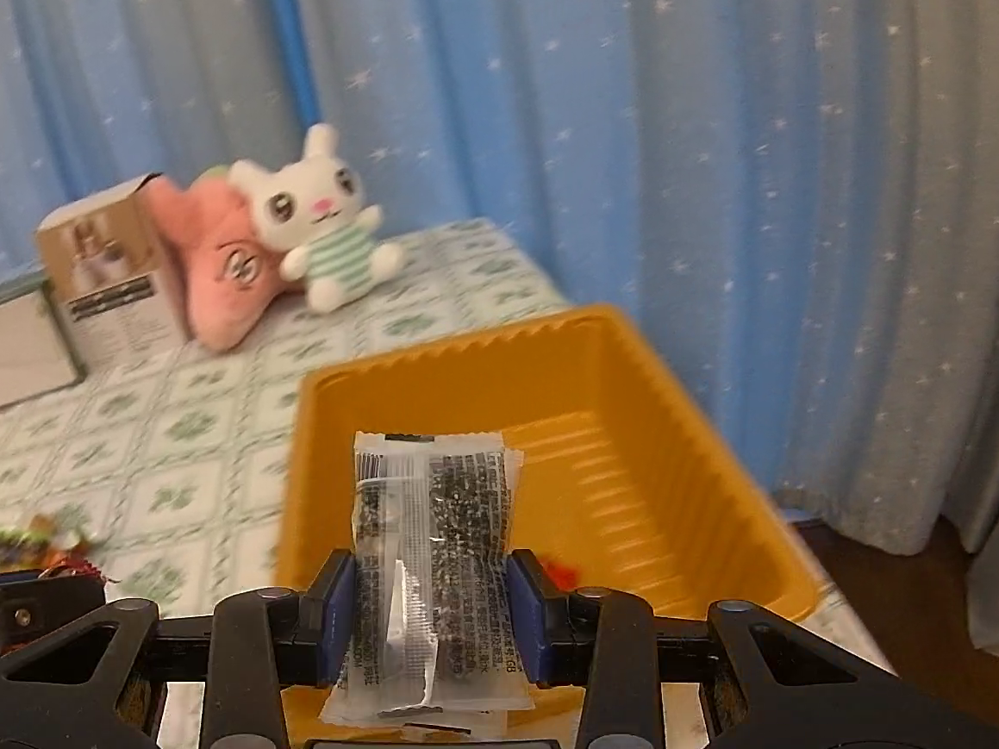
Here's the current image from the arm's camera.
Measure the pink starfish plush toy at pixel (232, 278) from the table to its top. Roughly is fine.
Approx. 15 centimetres.
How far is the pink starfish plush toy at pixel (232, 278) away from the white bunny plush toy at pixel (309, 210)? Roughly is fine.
Approx. 11 centimetres.
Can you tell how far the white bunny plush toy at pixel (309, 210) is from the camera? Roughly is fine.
Approx. 61 centimetres.
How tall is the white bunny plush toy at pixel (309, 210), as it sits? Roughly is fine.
Approx. 15 centimetres.
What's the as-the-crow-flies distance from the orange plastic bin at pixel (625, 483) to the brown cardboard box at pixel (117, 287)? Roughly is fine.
Approx. 56 centimetres.
